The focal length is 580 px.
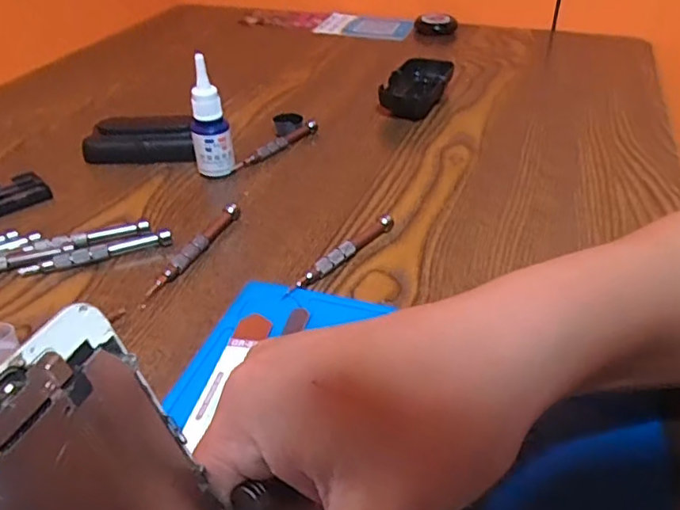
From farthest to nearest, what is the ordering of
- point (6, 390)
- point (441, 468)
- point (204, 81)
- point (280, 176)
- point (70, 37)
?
point (70, 37), point (280, 176), point (204, 81), point (441, 468), point (6, 390)

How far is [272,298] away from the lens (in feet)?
1.15

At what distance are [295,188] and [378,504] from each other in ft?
1.06

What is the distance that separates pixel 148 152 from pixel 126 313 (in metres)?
0.19

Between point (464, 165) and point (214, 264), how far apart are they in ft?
0.75

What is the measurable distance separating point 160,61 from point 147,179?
1.019ft

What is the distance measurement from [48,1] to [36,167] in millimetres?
779

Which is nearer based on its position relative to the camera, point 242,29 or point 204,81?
point 204,81

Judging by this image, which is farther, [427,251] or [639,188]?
[639,188]

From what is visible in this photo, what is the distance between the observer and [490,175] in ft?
1.57

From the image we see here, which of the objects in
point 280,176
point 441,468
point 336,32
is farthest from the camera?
point 336,32

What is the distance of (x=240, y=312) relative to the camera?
33.9 cm

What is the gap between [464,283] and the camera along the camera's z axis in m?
0.36

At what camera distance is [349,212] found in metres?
0.43

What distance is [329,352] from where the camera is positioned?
0.18 meters

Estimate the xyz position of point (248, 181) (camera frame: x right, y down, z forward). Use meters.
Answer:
(-0.074, -0.059, 0.471)

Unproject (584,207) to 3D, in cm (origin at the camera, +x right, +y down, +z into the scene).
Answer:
(18.2, -3.6, 43.4)

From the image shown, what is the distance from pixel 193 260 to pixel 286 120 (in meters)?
0.20

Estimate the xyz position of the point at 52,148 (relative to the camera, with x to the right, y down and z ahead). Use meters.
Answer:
(-0.264, -0.098, 0.534)

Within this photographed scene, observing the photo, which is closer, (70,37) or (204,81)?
(204,81)

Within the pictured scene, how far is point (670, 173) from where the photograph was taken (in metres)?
0.47

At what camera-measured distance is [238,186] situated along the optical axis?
0.46m

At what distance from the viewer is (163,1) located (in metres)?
1.12
